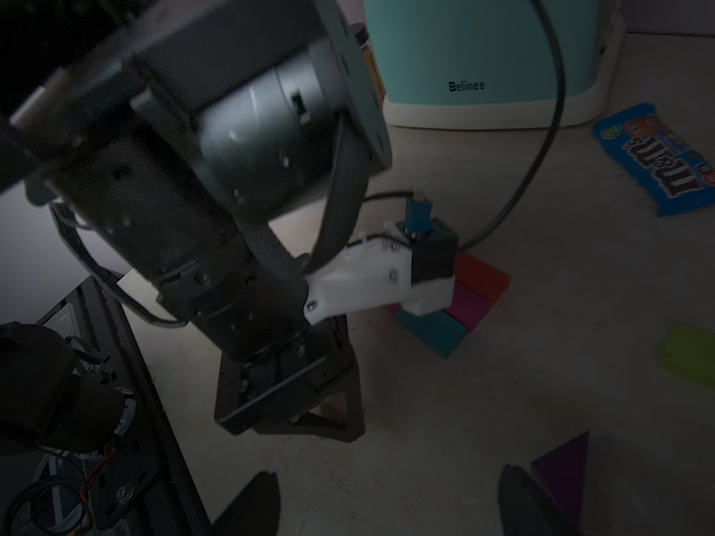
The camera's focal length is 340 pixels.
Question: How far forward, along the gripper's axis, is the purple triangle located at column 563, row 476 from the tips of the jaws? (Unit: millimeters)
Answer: The purple triangle located at column 563, row 476 is 77mm ahead.

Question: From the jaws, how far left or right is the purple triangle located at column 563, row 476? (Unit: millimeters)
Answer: 105mm to the right, roughly.

